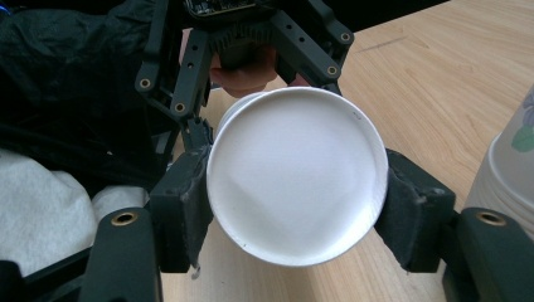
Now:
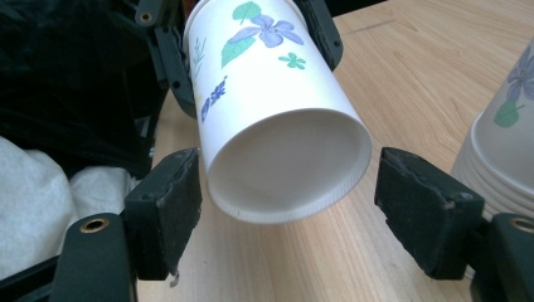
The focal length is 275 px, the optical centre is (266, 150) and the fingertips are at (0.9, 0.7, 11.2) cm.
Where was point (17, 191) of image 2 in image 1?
[44, 211]
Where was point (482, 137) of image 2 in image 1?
[500, 160]
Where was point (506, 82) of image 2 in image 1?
[522, 107]
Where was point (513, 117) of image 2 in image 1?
[530, 143]
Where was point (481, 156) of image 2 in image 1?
[499, 177]
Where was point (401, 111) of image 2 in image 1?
[415, 128]
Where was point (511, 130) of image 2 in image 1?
[529, 155]
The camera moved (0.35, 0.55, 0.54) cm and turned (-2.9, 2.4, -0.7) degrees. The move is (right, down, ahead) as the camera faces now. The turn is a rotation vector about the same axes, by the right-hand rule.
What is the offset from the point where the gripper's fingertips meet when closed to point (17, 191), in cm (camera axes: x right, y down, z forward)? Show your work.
In image 1: (44, 211)
Lens distortion: small
With the camera's turn undone = (44, 211) rotated by (2.9, -2.4, 0.7) degrees = (26, 196)
Shift in x = 26 - 17 = 9 px, too small to triangulate
Depth by eye ≈ 23.9 cm
Right of the camera ≈ -21.9 cm
Down from the camera ≈ 3.6 cm
From the fingertips = (right, down, depth) - fingertips = (-21.9, 3.6, 23.9) - (0.9, 0.7, 11.2) = (-22.8, 2.9, 12.7) cm
Between the fingers? no
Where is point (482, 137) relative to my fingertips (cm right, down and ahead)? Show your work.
In image 1: (500, 160)
Lens distortion: small
With the camera's turn undone = (500, 160) rotated by (2.9, -2.4, 0.7) degrees = (481, 149)
Shift in y = 149 - 137 = 12 px
Pixels from centre = 149 - 150 = -1 px
Depth = (focal length × move down - pixels from centre × move ahead) / shift = (275 × 0.55 - (-1) × 0.54) / 12 = (151.25 - (-0.54)) / 12 = 151.79 / 12 = 12.6 cm
Right of the camera = (x - centre x) × depth / focal length = (482 - 266) × 12.6 / 275 = 9.9 cm
Down from the camera = (y - centre y) × depth / focal length = (137 - 150) × 12.6 / 275 = -0.6 cm
From the fingertips = (right, down, depth) - fingertips = (9.9, -0.6, 12.6) - (0.9, 0.7, 11.2) = (9.0, -1.3, 1.4) cm
Between the fingers? no
